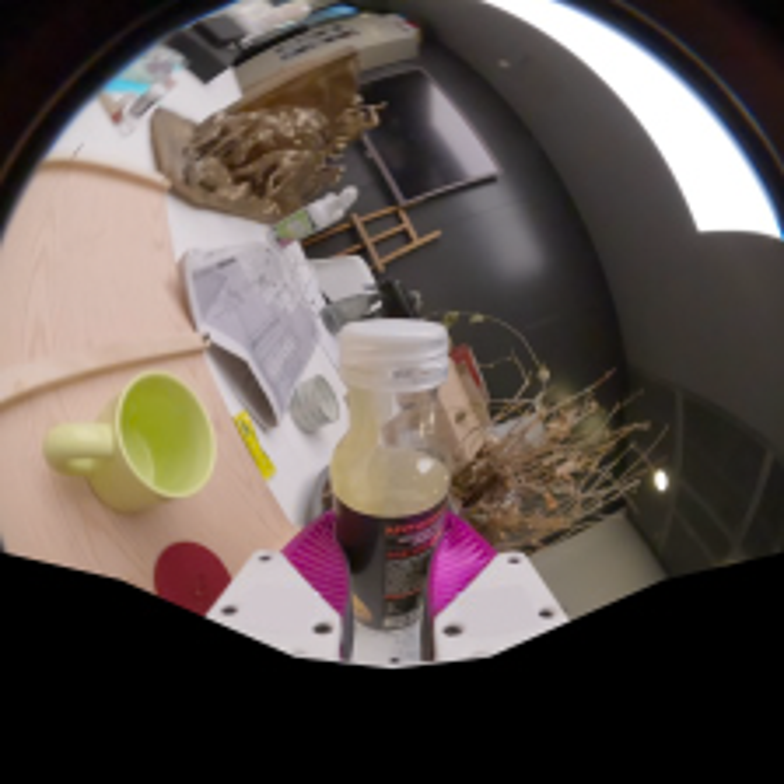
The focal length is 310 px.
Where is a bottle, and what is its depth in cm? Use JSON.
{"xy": [390, 477], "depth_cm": 9.5}
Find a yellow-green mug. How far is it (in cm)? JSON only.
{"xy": [152, 442], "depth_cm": 18.2}
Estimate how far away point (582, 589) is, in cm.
243.6
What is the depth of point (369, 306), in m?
0.806
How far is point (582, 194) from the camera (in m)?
1.731
